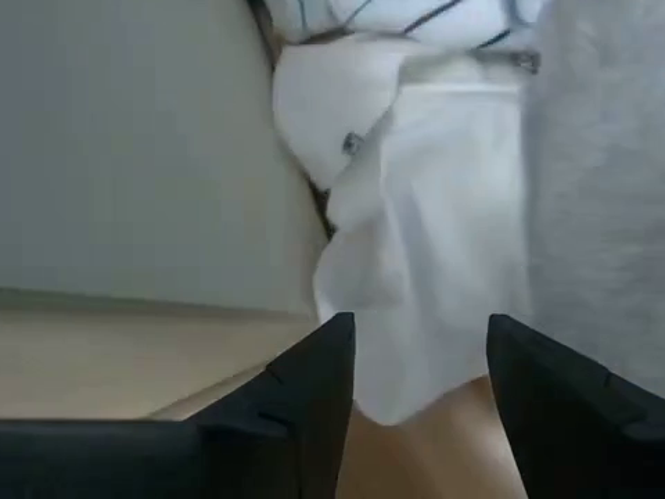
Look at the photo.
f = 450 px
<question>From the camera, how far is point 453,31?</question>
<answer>16.6cm</answer>
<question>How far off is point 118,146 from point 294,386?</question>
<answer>8.2cm</answer>
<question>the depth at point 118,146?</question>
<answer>11.7cm</answer>
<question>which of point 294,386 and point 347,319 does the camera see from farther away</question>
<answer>Point 347,319</answer>
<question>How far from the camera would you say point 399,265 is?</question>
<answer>15.0cm</answer>
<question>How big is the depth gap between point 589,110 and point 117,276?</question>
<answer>3.8cm</answer>
